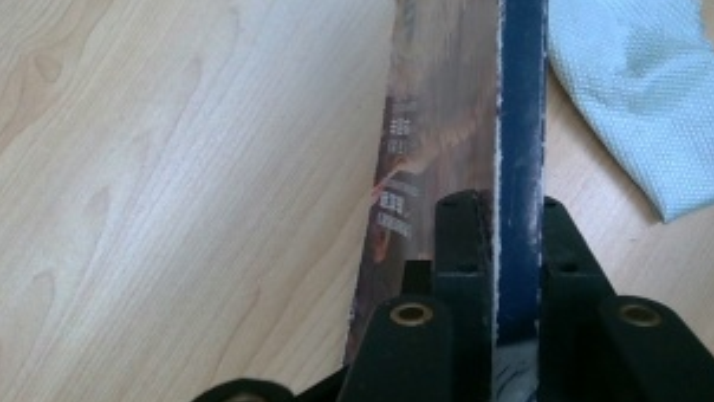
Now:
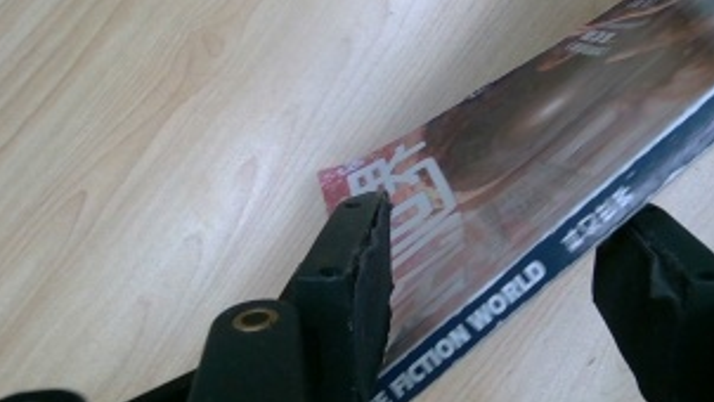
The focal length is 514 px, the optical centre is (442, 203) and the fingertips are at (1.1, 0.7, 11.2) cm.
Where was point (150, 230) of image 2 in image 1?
out of view
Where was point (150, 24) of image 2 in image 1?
out of view
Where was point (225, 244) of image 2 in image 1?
[80, 280]
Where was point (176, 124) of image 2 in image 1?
[13, 156]
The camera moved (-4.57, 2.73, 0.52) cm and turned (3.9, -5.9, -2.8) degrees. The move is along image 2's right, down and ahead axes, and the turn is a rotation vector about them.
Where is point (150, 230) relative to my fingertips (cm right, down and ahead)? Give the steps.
Match in image 1: out of view, so can't triangulate
Estimated depth ~ 27.0 cm
Right of the camera ~ -15.5 cm
Down from the camera ~ 1.5 cm
From the fingertips = (right, down, depth) - fingertips = (-15.5, 1.5, 27.0) - (1.1, 0.7, 11.2) = (-16.6, 0.8, 15.8) cm
Between the fingers? no
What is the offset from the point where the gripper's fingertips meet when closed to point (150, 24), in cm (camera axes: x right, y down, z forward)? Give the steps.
Match in image 1: out of view, so can't triangulate
Estimated depth ~ 27.9 cm
Right of the camera ~ -16.1 cm
Down from the camera ~ -9.8 cm
From the fingertips = (right, down, depth) - fingertips = (-16.1, -9.8, 27.9) - (1.1, 0.7, 11.2) = (-17.2, -10.5, 16.7) cm
Between the fingers? no
